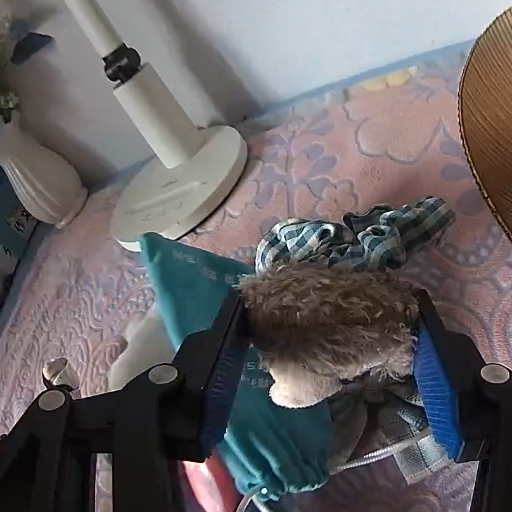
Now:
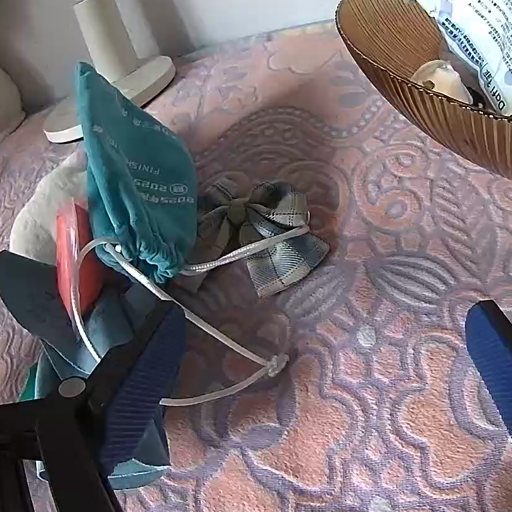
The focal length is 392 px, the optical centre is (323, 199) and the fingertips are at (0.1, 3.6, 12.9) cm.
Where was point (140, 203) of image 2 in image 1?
[281, 449]
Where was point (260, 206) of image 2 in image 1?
[399, 388]
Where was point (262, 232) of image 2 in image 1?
[405, 418]
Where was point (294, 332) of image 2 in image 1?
out of view
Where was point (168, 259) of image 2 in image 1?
[316, 483]
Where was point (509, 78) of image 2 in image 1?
out of view
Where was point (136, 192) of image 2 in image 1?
[271, 434]
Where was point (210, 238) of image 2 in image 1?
[346, 421]
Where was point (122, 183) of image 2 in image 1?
[253, 433]
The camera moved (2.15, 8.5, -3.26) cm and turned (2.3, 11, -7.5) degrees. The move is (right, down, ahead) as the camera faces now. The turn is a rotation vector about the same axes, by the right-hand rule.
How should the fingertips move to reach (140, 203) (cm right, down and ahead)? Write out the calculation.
Match in image 1: (281, 449)
Lens distortion: too large to triangulate
Estimated depth ≈ 14.1 cm
Right of the camera ≈ -7.1 cm
Down from the camera ≈ 0.2 cm
Offset = (right, down, depth) − fingertips = (-7.1, 0.2, 14.1) − (0.1, 3.6, 12.9) = (-7.2, -3.4, 1.2) cm
If I closed now, would that point be between the fingertips? no
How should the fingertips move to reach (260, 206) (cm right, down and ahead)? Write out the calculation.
Match in image 1: (399, 388)
Lens distortion: too large to triangulate
Estimated depth ≈ 18.2 cm
Right of the camera = (x − centre x) × depth / focal length = (260 − 323) × 18.2 / 392 = -2.9 cm
Down from the camera = (y − centre y) × depth / focal length = (206 − 199) × 18.2 / 392 = 0.3 cm
Offset = (right, down, depth) − fingertips = (-2.9, 0.3, 18.2) − (0.1, 3.6, 12.9) = (-3.0, -3.3, 5.3) cm
If I closed now, would that point be between the fingertips? no
